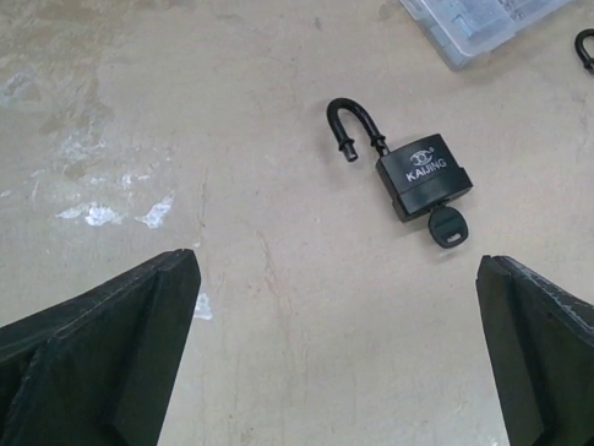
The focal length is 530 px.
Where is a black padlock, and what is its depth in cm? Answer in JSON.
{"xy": [423, 175], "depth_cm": 37.2}
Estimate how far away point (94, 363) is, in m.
0.09
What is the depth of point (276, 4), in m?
0.42
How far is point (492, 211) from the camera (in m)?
0.40
